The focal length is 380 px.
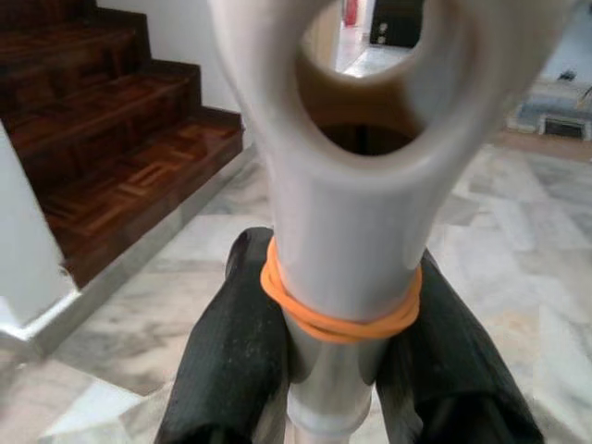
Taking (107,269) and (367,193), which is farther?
(107,269)

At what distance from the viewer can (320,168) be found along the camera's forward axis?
0.206 ft

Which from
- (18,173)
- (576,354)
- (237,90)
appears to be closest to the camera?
(237,90)

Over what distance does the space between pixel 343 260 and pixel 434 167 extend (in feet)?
0.08

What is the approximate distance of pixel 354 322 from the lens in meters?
0.06

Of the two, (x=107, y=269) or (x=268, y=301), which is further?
(x=107, y=269)

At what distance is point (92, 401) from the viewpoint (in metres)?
0.82

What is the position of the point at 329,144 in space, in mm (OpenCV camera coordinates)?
(5, -12, 64)

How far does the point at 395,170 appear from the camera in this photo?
6.4 cm

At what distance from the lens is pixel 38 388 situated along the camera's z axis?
0.84 metres

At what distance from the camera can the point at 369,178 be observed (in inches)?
2.47

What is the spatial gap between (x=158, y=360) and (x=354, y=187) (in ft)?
3.16

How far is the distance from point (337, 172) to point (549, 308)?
1260 millimetres

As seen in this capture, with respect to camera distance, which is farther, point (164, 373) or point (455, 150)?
point (164, 373)

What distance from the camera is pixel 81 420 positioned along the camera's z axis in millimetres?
790

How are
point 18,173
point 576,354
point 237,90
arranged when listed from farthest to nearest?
point 576,354 > point 18,173 > point 237,90

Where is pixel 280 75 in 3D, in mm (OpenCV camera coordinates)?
(-3, -22, 57)

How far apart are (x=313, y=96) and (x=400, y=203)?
27 millimetres

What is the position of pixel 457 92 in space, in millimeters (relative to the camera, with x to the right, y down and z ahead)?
(26, -20, 61)

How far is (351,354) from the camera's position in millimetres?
67

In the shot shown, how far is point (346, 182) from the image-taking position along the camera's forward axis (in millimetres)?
63

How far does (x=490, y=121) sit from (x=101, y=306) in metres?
1.13

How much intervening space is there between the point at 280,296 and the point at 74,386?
996mm
